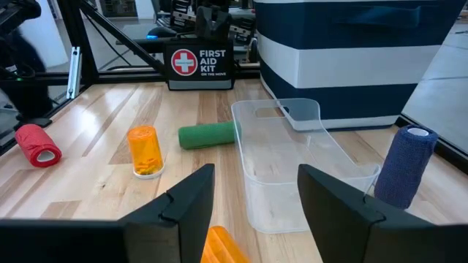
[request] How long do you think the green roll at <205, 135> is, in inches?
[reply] 3.8 inches
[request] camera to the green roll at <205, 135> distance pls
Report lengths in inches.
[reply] 15.8 inches
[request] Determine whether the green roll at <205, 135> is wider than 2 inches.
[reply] nope
